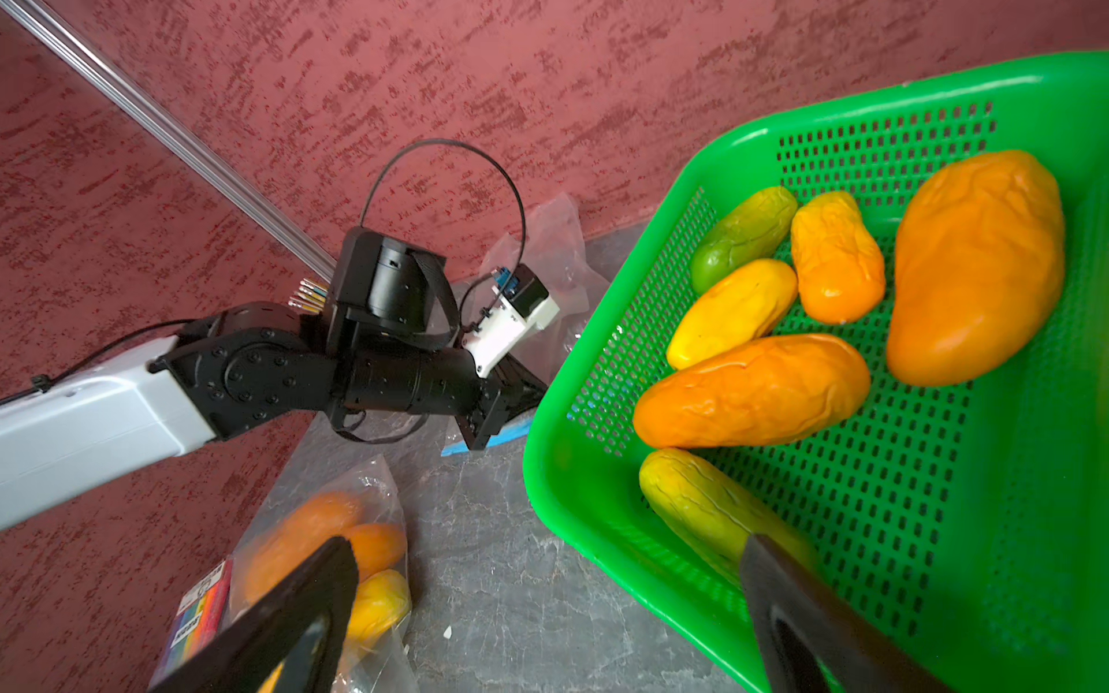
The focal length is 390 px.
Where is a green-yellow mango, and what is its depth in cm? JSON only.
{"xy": [702, 504], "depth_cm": 23.6}
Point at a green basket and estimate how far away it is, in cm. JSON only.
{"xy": [900, 101], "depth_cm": 28.2}
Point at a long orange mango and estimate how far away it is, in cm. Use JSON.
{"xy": [750, 390], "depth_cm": 24.5}
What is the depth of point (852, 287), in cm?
27.1
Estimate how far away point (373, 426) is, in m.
0.607
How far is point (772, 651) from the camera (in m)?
0.083
